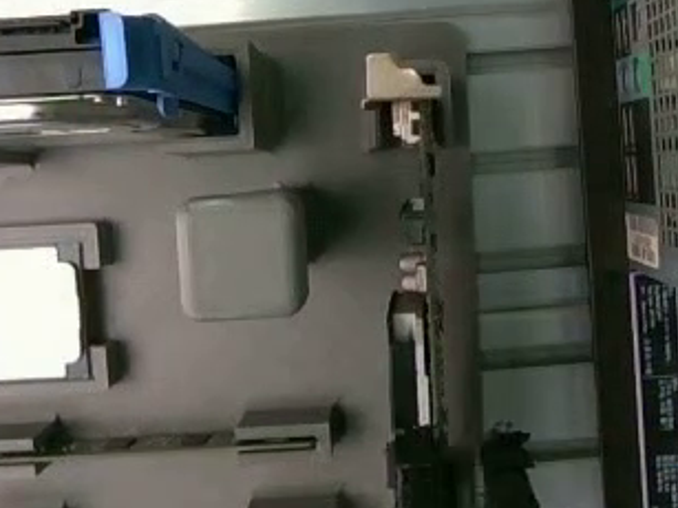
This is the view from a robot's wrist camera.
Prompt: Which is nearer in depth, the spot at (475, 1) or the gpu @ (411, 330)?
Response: The gpu @ (411, 330).

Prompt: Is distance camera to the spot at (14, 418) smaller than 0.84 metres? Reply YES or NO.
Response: YES.

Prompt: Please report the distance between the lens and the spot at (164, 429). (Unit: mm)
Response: 359 millimetres.

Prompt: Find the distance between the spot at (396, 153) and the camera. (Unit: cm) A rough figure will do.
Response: 34 centimetres.

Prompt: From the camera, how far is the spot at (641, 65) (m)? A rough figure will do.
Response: 0.29 metres.

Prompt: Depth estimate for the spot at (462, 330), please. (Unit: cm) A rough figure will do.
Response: 35 centimetres.

